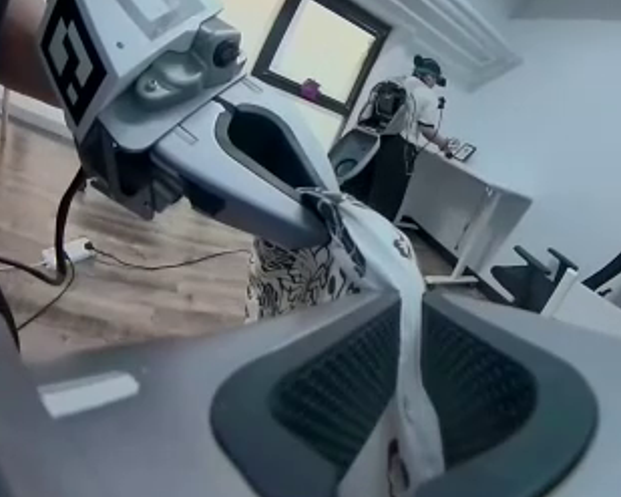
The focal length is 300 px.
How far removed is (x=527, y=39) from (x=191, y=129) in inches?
123.95

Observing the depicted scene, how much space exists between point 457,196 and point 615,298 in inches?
62.35

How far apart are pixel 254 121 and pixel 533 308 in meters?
1.74

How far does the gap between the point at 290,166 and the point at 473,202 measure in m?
2.61

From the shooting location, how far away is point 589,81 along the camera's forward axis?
4.459 ft

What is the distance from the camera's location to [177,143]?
0.14 metres

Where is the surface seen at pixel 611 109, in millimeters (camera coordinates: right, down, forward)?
(2017, -816, 1247)

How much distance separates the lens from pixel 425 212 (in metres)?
2.93

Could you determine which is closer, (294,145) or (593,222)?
(294,145)

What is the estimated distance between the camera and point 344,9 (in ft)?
6.71

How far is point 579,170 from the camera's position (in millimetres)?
1520

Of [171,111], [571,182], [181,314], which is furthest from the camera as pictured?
[571,182]

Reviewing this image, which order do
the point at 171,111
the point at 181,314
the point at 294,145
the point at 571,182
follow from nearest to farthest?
1. the point at 171,111
2. the point at 294,145
3. the point at 181,314
4. the point at 571,182

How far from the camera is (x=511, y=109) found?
203.6cm

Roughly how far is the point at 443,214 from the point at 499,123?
3.340 feet

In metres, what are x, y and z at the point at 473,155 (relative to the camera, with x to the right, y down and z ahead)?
(1.472, -0.798, 2.428)

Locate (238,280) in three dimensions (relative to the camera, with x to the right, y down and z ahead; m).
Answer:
(-0.361, 0.165, 1.641)

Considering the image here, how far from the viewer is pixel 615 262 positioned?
100.3 cm

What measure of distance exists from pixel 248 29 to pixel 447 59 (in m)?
1.84

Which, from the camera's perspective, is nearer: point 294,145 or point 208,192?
point 208,192

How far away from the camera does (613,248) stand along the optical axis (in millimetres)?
1341

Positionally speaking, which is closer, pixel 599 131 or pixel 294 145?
pixel 294 145

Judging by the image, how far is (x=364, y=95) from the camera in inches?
97.28
